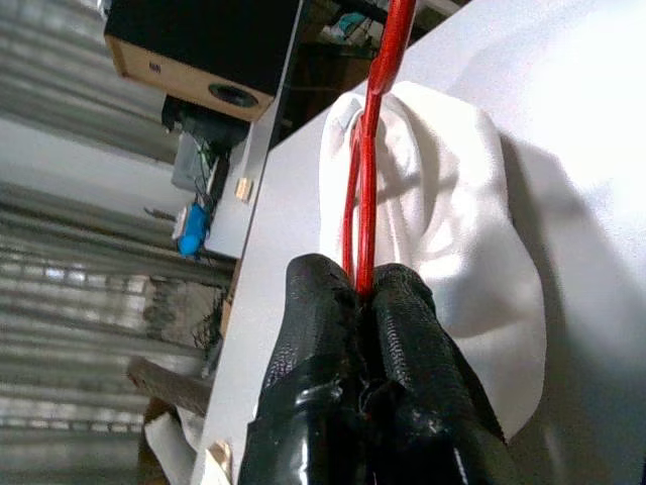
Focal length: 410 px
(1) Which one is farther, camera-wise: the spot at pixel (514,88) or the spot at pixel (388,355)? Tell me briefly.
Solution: The spot at pixel (514,88) is the more distant one.
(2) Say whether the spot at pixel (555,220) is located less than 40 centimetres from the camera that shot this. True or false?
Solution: True.
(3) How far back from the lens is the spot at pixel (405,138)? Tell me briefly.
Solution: That's 18.7 centimetres.
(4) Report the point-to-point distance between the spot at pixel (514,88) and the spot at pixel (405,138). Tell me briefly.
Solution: Looks like 8.3 centimetres.
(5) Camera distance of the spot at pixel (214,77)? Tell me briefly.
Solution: 84.3 centimetres.
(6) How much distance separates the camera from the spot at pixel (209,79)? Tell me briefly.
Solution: About 85.9 centimetres.
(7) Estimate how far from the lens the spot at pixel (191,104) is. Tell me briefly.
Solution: The spot at pixel (191,104) sits about 110.3 centimetres away.
